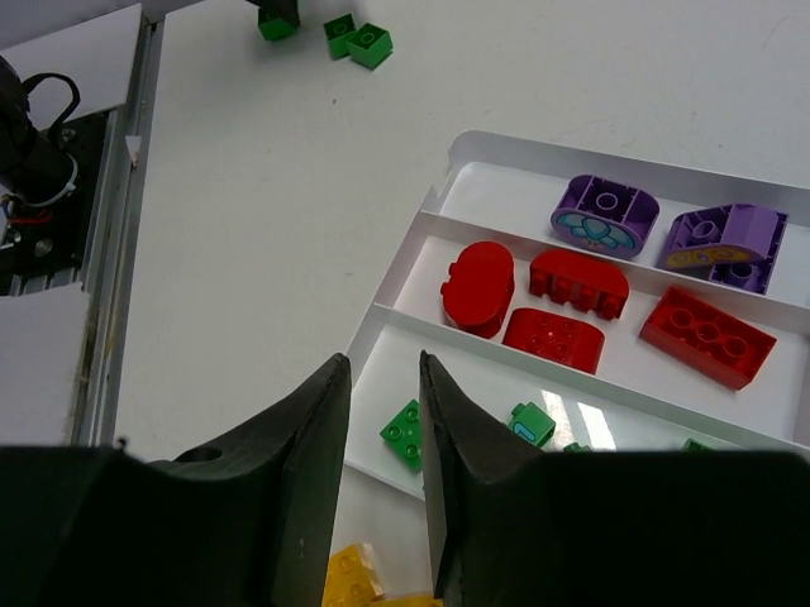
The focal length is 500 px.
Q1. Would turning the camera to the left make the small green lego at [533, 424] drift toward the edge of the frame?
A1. yes

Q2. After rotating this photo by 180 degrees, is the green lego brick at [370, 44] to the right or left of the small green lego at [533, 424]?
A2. right

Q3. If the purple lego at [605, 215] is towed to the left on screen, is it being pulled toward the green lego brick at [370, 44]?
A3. yes

